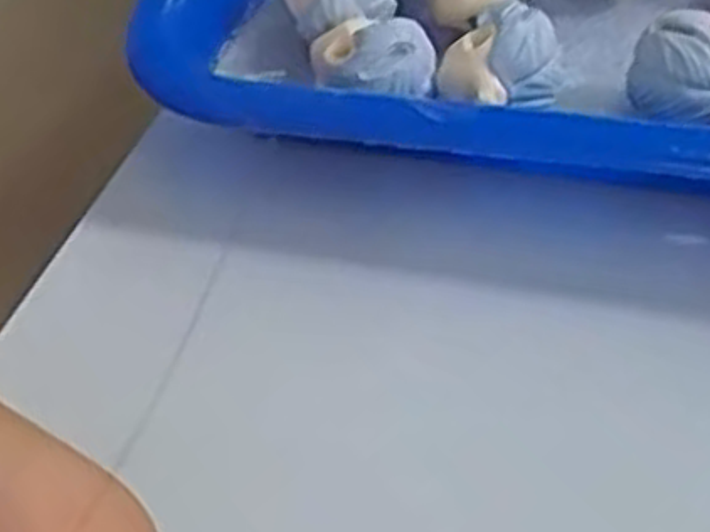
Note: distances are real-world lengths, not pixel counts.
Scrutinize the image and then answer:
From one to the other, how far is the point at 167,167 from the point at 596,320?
0.09 metres

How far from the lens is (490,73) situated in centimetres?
23.8

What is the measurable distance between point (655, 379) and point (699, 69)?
0.06 meters

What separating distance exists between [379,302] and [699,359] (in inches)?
2.58

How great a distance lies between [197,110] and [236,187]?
18 millimetres

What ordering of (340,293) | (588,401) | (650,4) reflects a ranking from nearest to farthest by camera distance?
1. (588,401)
2. (340,293)
3. (650,4)

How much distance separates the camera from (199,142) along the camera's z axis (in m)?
0.24

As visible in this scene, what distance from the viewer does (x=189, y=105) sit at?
24.4 centimetres

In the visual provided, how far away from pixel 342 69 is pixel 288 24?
33 mm

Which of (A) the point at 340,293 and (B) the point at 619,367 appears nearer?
(B) the point at 619,367

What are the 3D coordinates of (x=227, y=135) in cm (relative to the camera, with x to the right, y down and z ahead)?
(-2.6, -2.7, 24.1)

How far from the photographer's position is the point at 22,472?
148 millimetres

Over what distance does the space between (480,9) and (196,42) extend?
0.205 ft

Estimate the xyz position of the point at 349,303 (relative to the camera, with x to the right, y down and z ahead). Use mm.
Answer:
(-1, 8, 244)

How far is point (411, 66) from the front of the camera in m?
0.24

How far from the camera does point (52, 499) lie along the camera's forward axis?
145 millimetres

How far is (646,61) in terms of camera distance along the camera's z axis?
0.24 metres

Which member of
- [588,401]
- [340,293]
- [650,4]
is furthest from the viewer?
[650,4]

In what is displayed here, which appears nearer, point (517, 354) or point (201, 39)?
point (517, 354)

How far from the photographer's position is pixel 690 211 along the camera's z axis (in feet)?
0.81

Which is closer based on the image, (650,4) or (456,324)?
(456,324)

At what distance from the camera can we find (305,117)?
241 millimetres

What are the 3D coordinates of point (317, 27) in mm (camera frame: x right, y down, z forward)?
(-8, -52, 258)
